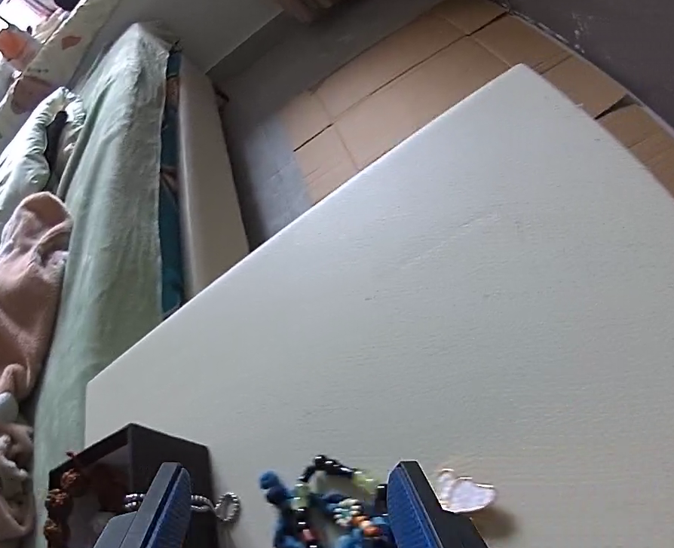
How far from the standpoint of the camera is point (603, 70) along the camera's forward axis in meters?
0.732

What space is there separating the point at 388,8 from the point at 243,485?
1.411 metres

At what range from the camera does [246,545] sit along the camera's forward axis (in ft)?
0.677

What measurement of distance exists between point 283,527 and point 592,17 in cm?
88.2

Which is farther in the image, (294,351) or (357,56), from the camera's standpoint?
(357,56)

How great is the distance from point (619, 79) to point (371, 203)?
0.743 meters

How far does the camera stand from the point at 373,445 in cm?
19.8

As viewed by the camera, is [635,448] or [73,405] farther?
[73,405]

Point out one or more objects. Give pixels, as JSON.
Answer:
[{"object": "beaded bracelets", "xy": [340, 543]}]

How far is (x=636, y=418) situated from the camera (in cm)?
14.0

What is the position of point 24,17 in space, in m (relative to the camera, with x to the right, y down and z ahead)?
(-1.477, -1.391, 1.690)

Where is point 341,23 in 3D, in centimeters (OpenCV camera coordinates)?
(3.4, -82.5, 136.7)

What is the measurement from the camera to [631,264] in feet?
0.549

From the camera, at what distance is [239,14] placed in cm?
144.6

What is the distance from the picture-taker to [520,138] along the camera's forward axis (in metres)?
0.229

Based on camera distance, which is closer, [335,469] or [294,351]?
[335,469]

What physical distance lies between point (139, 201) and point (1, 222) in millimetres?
327

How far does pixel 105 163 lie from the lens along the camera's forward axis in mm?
669
